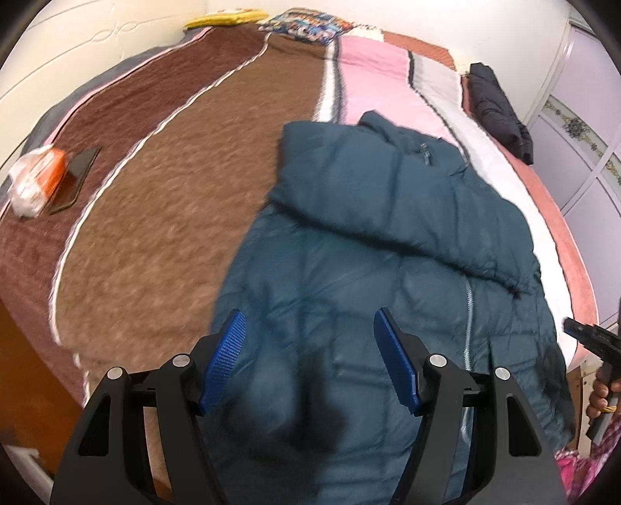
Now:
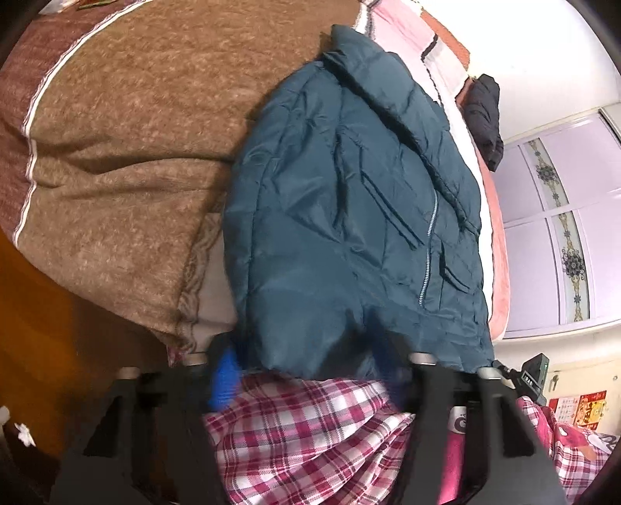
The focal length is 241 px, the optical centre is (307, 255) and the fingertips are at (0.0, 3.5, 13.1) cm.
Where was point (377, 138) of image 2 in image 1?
[361, 283]
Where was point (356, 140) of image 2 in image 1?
[327, 310]
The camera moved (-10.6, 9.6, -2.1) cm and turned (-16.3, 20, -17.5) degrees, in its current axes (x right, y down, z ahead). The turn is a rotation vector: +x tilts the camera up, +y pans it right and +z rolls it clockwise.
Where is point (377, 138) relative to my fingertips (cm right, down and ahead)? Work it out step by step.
In image 1: (361, 283)
Lens distortion: too large to triangulate
Depth by eye ≈ 24.3 cm
Right of the camera ≈ 8.0 cm
Down from the camera ≈ -13.3 cm
From the fingertips = (right, down, depth) - fingertips = (8.0, -13.3, 24.3) - (0.0, 3.5, 13.1) = (8.0, -16.8, 11.2) cm
Would closing now pinch that exact spot? no
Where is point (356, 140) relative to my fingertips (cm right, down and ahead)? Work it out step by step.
In image 1: (327, 310)
Lens distortion: large, but it has little effect on this depth
Corrected for the turn = (327, 310) rotated by (16.3, -20, 17.5) degrees = (235, 232)
Shift in x = 235 - 356 = -121 px
Pixels from centre = 235 - 307 = -72 px
Depth = (focal length * move right - pixels from centre * move ahead) / shift = (241 * (-10.6) - (-72) * (-2.1)) / (-121) = (-2554.6 - 151.2) / (-121) = -2705.8 / (-121) = 22.4 cm
Right of the camera ≈ 5.0 cm
Down from the camera ≈ -11.9 cm
From the fingertips = (right, down, depth) - fingertips = (5.0, -11.9, 22.4) - (0.0, 3.5, 13.1) = (5.0, -15.4, 9.3) cm
Would closing now pinch that exact spot? no
